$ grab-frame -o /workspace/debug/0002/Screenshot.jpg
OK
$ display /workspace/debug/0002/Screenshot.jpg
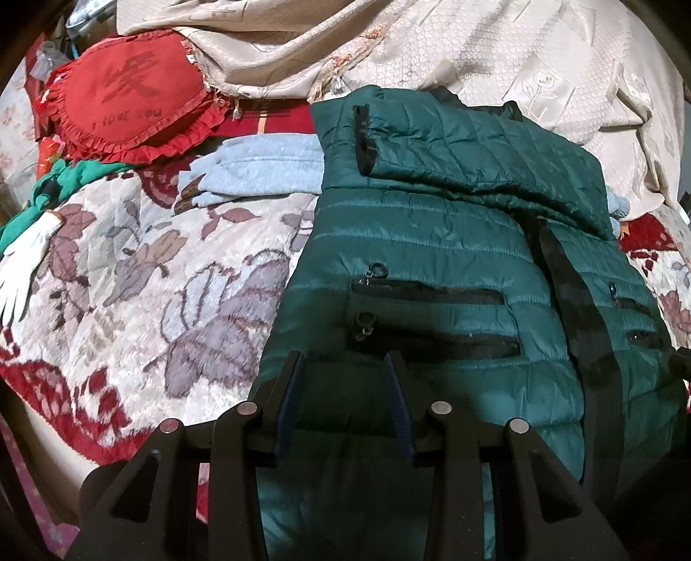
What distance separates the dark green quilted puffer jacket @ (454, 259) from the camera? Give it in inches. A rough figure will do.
The camera's distance to the dark green quilted puffer jacket @ (454, 259) comes out to 8 inches.

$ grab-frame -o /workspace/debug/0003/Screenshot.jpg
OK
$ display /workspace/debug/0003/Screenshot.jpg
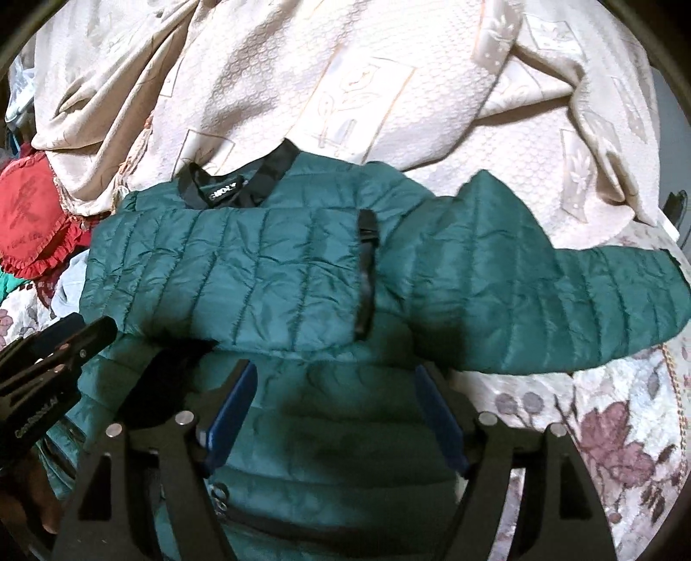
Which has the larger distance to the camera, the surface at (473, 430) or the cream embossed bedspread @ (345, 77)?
Between the surface at (473, 430) and the cream embossed bedspread @ (345, 77), the greater distance from the camera belongs to the cream embossed bedspread @ (345, 77).

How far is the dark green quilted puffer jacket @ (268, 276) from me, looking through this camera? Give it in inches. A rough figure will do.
The camera sees the dark green quilted puffer jacket @ (268, 276) at a depth of 9 inches.

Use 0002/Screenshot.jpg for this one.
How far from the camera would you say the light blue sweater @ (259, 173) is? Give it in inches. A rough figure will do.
As far as I can tell, the light blue sweater @ (259, 173) is 12 inches from the camera.

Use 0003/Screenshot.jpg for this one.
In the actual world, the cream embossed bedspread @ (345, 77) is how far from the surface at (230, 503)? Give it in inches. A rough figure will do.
A string stretched from the cream embossed bedspread @ (345, 77) to the surface at (230, 503) would measure 17 inches.

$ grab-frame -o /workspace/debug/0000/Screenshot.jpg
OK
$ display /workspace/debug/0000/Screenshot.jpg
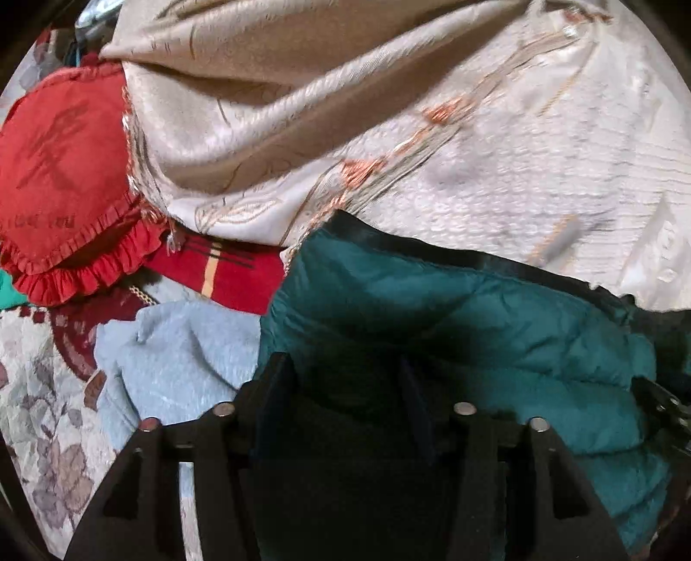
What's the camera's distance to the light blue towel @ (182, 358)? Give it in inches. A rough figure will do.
The camera sees the light blue towel @ (182, 358) at a depth of 7 inches.

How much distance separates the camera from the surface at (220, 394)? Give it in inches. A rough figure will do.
The surface at (220, 394) has a depth from the camera of 6 inches.

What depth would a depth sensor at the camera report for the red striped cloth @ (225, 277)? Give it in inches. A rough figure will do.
Seen from the camera, the red striped cloth @ (225, 277) lies at a depth of 10 inches.

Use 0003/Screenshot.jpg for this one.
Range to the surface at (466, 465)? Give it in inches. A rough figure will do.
From where the picture was taken, the surface at (466, 465) is about 2 inches away.

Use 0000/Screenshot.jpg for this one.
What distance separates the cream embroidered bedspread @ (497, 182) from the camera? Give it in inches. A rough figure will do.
From where the picture was taken, the cream embroidered bedspread @ (497, 182) is about 6 inches away.

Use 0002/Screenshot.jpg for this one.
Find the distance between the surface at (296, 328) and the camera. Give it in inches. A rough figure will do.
As far as I can tell, the surface at (296, 328) is 6 inches from the camera.

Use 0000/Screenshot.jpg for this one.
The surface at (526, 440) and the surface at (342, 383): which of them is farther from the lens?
Between the surface at (526, 440) and the surface at (342, 383), the object deeper in the scene is the surface at (342, 383).

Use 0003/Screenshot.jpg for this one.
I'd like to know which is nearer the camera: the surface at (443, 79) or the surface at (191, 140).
Of the two, the surface at (443, 79) and the surface at (191, 140), the one nearest the camera is the surface at (443, 79).

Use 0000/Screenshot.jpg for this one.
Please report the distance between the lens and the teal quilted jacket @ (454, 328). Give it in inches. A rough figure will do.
Seen from the camera, the teal quilted jacket @ (454, 328) lies at a depth of 5 inches.

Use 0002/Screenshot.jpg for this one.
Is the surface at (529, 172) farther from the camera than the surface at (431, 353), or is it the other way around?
Between the surface at (529, 172) and the surface at (431, 353), the more distant from the lens is the surface at (529, 172).

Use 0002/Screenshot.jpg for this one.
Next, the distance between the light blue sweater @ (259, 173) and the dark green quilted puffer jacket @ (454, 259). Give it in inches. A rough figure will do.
The direct distance between the light blue sweater @ (259, 173) and the dark green quilted puffer jacket @ (454, 259) works out to 10 inches.

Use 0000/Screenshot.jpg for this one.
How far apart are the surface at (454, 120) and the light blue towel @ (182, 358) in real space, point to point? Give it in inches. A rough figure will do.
The 3D distance between the surface at (454, 120) and the light blue towel @ (182, 358) comes to 11 inches.

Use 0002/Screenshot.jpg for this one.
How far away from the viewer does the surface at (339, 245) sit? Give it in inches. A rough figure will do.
Seen from the camera, the surface at (339, 245) lies at a depth of 8 inches.

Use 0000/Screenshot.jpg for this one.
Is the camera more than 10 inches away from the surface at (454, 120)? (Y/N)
N

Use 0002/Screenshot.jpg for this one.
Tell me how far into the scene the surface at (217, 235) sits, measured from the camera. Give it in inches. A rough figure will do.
Seen from the camera, the surface at (217, 235) lies at a depth of 10 inches.

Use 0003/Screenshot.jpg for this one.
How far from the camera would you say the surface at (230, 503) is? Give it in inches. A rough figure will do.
The depth of the surface at (230, 503) is 5 inches.

